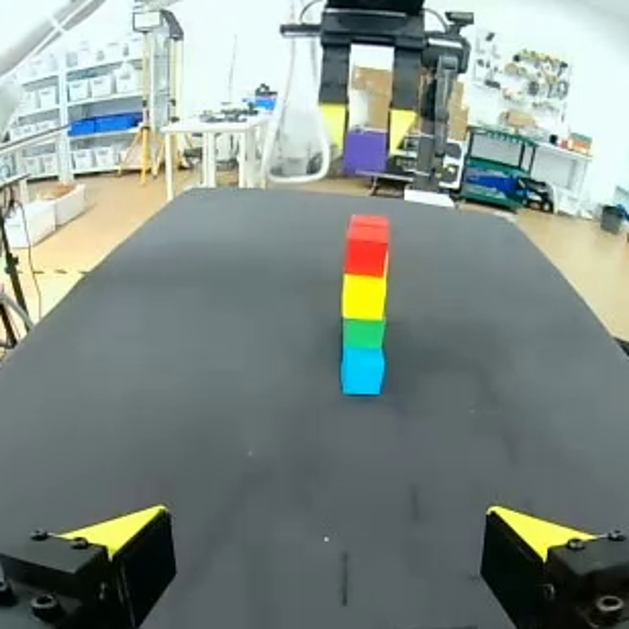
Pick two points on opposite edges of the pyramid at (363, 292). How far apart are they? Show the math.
Physical size ≈ 14.2 cm
Edges: (361, 395), (366, 215)
Size in pixels = sqrt((366 - 361)^2 + (395 - 215)^2) = 180 px
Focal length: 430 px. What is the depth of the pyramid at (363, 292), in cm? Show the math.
Distance from the camera = focal length * physical size / size in pixels = 430 * 14.2 / 180 = 33.9 cm
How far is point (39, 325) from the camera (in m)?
0.39
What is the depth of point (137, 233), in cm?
59.2
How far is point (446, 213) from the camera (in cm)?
79.5
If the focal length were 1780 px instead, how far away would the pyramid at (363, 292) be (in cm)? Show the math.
Distance from the camera = focal length * physical size / size in pixels = 1780 * 14.2 / 180 = 140.4 cm
